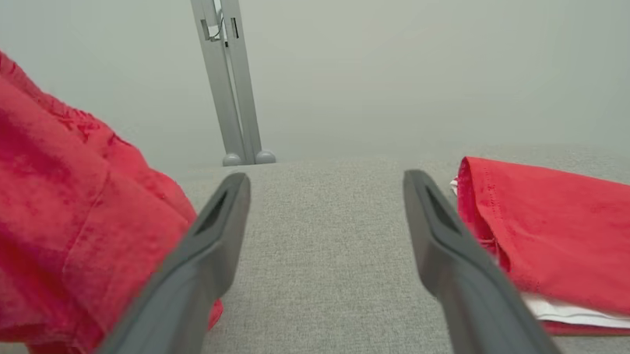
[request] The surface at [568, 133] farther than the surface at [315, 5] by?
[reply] 116mm.
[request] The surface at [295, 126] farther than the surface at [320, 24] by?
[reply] 100mm.
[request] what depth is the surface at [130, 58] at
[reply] 686mm.
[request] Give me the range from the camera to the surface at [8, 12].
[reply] 643mm.
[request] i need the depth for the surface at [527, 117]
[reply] 738mm.
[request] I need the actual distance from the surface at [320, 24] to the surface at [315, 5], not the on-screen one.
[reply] 32mm.
